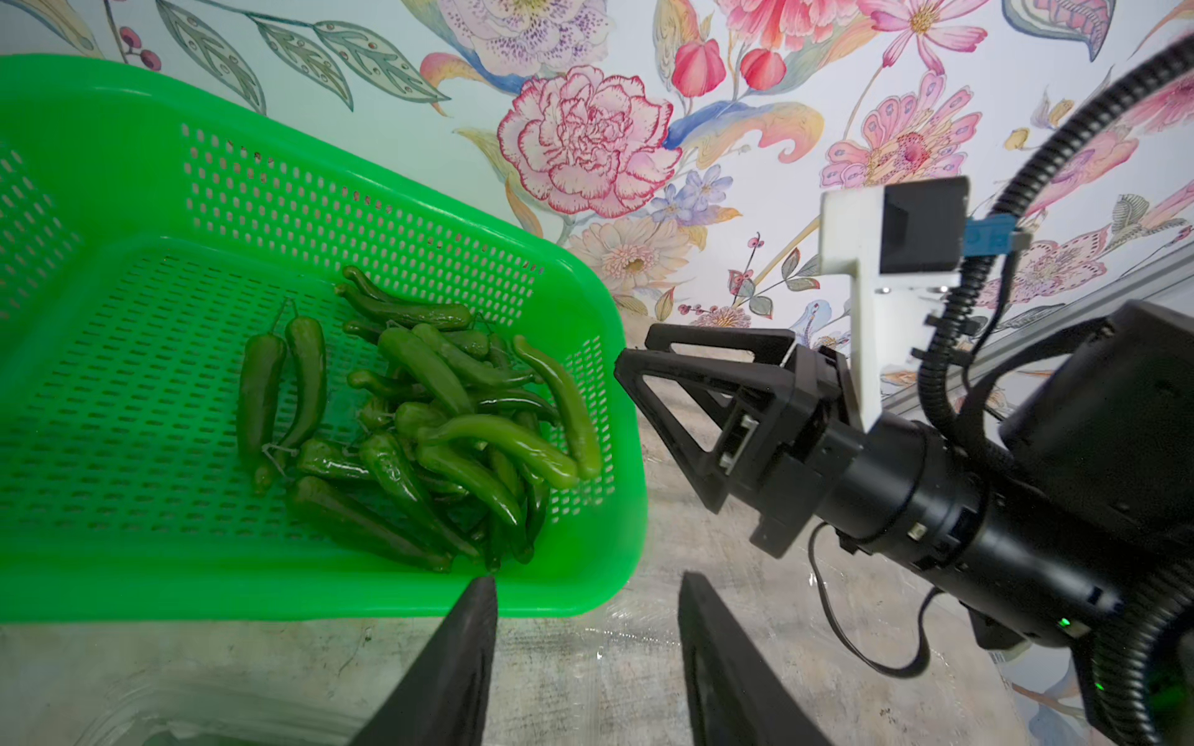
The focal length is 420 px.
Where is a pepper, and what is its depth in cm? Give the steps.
Location: (574, 415)
Edge pixels: (535, 349), (600, 472)
Size in the image = sqrt((600 - 535)^2 + (472 - 349)^2) = 139 px
Real size: about 9.3 cm
Depth = focal length * real size / size in the image = 420 * 9.3 / 139 = 28.1 cm
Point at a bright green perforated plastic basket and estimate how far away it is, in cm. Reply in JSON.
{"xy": [180, 213], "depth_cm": 28.1}
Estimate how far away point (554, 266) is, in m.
0.356
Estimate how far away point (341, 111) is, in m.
0.330
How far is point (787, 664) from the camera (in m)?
0.392
